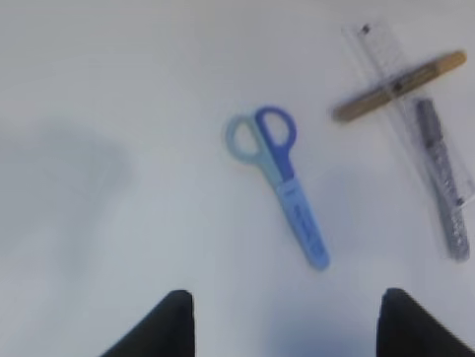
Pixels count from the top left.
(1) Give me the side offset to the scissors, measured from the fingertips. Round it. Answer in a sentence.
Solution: The lateral offset of the scissors from the gripper fingertips is 1 centimetre to the left.
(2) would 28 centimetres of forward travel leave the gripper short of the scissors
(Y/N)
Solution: N
